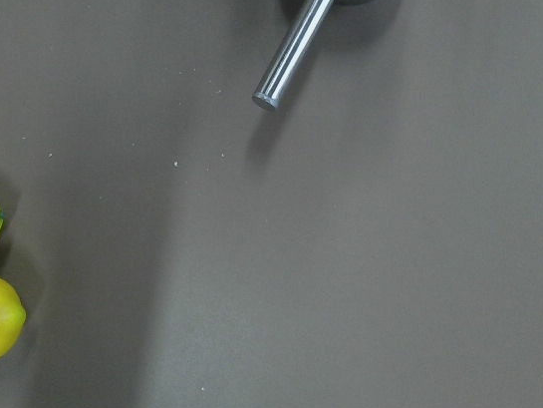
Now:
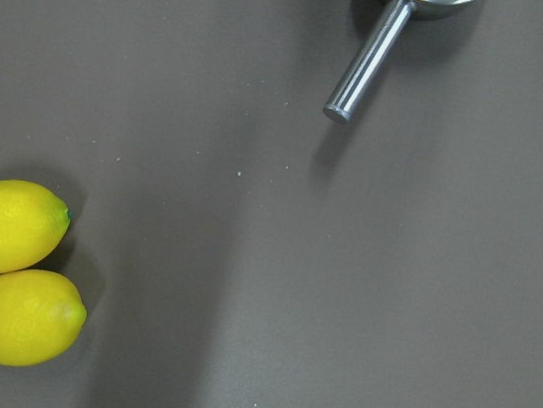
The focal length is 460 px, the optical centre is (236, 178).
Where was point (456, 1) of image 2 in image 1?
out of view
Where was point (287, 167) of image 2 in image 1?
[223, 154]
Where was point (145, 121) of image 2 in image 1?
[77, 114]
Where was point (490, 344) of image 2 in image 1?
[421, 313]
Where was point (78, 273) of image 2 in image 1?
[15, 274]
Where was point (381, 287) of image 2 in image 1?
[318, 267]
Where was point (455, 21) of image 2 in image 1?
[378, 5]
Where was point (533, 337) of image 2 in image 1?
[459, 303]
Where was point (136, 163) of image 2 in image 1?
[70, 157]
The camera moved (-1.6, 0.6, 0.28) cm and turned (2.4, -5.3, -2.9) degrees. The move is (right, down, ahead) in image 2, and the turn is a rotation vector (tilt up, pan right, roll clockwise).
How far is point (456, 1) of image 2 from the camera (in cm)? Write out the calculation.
Match in image 1: out of view, so can't triangulate
Estimated depth ≈ 30.8 cm
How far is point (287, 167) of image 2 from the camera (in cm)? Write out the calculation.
Match in image 1: (223, 154)
Lens distortion: small
With the camera's turn undone = (223, 154) rotated by (-2.4, 5.3, 2.9) degrees = (266, 174)
Disparity in x = 266 - 287 = -21 px
Pixels from centre = 266 - 236 = 30 px
Depth = (focal length · move right - pixels from centre · move ahead) / disparity = (460 · (-1.6) - 30 · 0.28) / (-21) = (-736 - 8.4) / (-21) = -744.4 / (-21) = 35.4 cm
